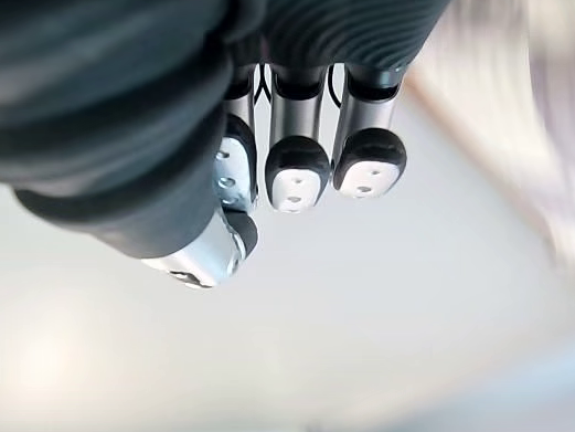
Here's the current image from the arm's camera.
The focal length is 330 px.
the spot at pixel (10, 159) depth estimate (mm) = 49
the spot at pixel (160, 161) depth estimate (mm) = 60
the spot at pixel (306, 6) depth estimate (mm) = 71
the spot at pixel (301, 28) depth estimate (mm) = 76
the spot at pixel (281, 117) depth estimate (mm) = 127
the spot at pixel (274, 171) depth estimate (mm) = 128
